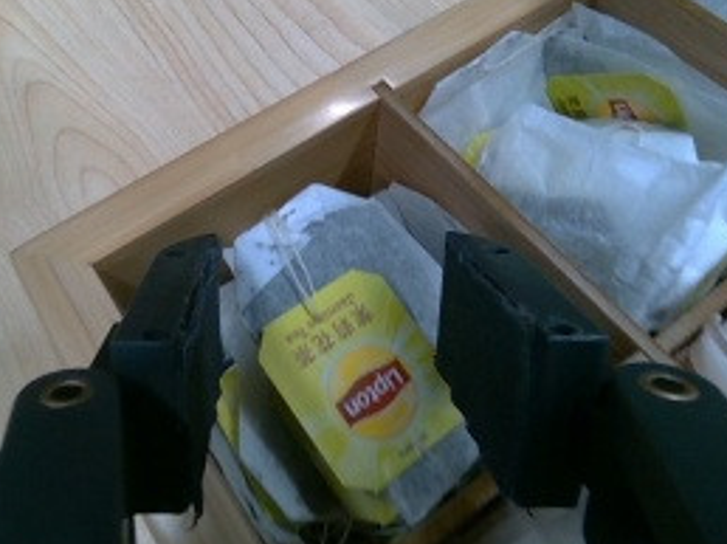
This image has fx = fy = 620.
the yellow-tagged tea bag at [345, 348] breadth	2.6 cm
